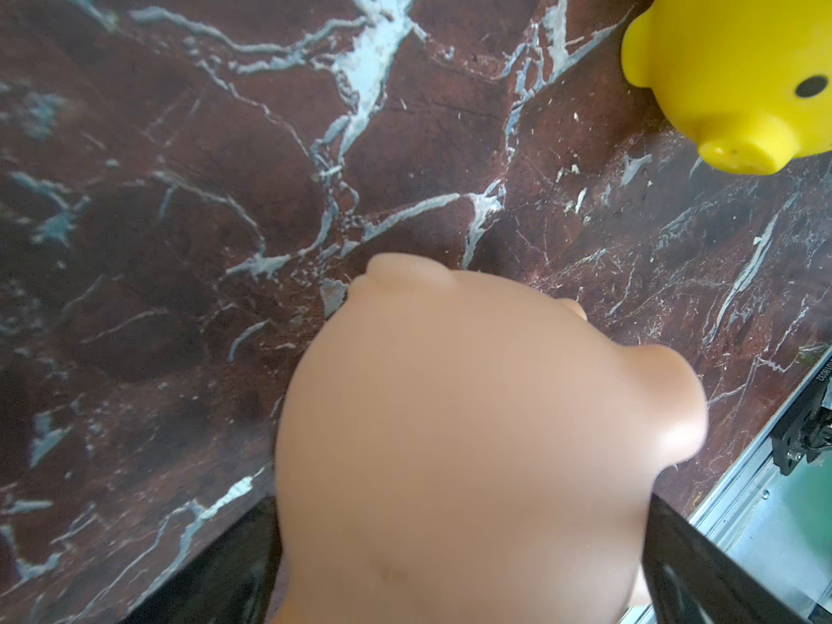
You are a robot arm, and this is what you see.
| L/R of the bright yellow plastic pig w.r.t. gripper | right |
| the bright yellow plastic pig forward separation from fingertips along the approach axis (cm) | 7.5 |
